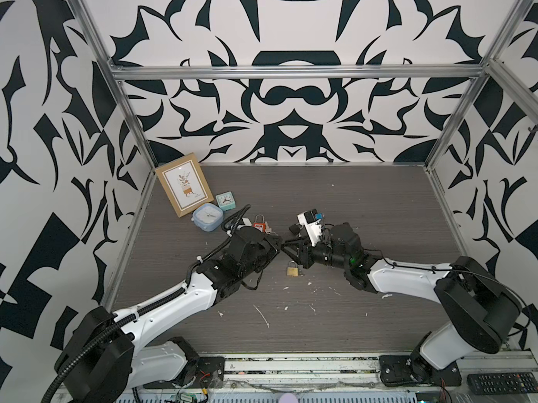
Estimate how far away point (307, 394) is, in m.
0.73
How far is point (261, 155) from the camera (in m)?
1.26
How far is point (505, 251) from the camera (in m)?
0.89
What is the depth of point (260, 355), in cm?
78.8
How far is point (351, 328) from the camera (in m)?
0.83
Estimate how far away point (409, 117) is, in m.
1.12
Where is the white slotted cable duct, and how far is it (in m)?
(331, 402), 0.721 m
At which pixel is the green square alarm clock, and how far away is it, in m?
(226, 201), 1.091 m
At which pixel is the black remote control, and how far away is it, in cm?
(515, 382), 73.4 cm
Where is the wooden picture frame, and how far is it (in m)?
(186, 186), 1.048 m
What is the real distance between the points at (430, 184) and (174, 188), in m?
1.02
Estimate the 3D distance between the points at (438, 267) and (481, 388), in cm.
44.3
